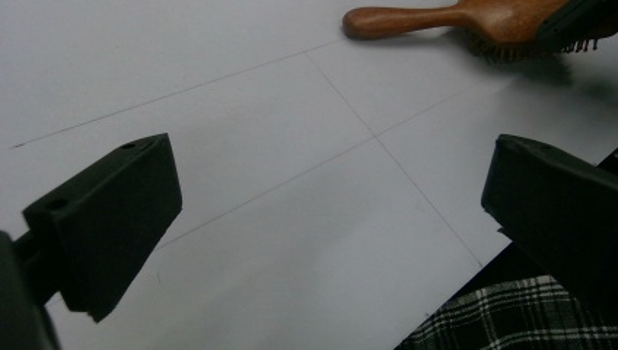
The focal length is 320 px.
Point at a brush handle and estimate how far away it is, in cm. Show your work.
Location: (369, 22)
Endpoints: (343, 23), (462, 21)
Size in the image = √((462 - 343)² + (23 - 21)²) = 119 px
Actual size ≈ 10.3 cm
Distance = focal length × actual size / size in the image = 320 × 10.3 / 119 = 27.7 cm
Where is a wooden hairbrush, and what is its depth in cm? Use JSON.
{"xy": [521, 29], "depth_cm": 25.7}
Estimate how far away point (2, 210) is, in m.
0.158
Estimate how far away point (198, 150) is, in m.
0.195
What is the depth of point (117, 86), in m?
0.207
